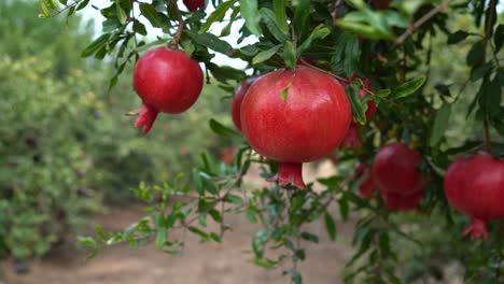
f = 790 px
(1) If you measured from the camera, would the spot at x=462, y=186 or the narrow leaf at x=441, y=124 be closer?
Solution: The narrow leaf at x=441, y=124.
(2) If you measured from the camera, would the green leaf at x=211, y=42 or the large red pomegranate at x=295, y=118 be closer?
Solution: The large red pomegranate.
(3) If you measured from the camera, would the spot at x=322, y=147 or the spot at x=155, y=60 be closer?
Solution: The spot at x=322, y=147.
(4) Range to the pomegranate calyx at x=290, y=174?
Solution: 75.4 cm.
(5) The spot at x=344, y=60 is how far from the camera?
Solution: 73.9 cm.
